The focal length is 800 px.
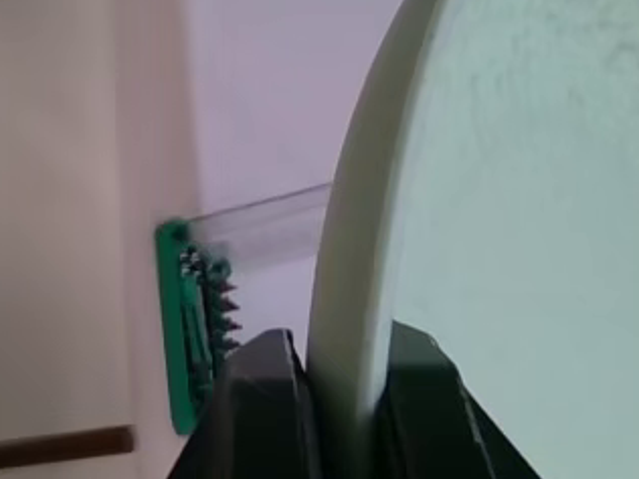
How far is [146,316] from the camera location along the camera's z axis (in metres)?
0.497

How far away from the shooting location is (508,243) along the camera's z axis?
0.143m

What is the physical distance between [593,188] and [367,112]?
0.094 metres

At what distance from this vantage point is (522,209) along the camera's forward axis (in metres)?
0.148

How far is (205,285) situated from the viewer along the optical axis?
51.6cm

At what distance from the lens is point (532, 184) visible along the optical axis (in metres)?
0.151

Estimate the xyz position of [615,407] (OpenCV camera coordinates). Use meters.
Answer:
(0.060, 0.034, 0.167)

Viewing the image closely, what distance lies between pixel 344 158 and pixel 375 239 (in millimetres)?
16

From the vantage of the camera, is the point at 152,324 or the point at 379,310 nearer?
the point at 379,310

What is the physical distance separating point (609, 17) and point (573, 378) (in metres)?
0.073

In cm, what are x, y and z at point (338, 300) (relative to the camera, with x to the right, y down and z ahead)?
(0.2, 0.6, 7.9)

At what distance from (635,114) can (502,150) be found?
0.053 metres

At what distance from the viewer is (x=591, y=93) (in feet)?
0.551

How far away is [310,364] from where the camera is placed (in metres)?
0.080

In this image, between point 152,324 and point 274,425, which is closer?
point 274,425

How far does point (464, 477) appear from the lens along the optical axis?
0.066 meters

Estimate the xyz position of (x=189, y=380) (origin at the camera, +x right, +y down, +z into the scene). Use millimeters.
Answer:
(-82, 89, 490)

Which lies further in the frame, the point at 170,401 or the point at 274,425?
the point at 170,401

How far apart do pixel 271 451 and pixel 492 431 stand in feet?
0.067

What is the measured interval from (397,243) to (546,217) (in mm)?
84

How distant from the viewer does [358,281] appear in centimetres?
7.8
